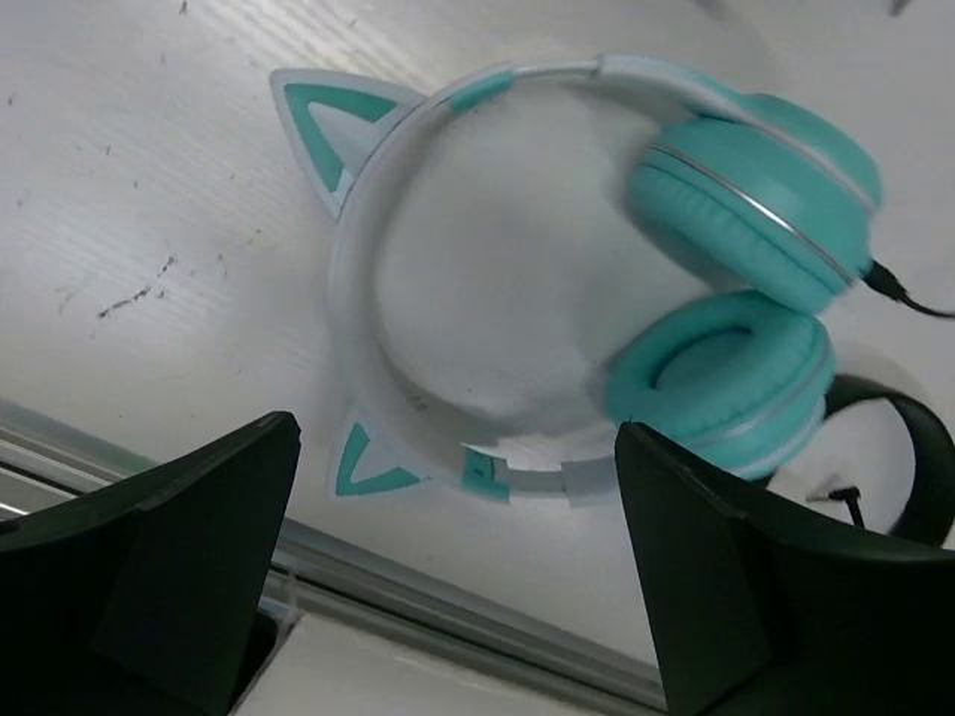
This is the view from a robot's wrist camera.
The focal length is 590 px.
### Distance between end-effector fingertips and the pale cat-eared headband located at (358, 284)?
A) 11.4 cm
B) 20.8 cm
A)

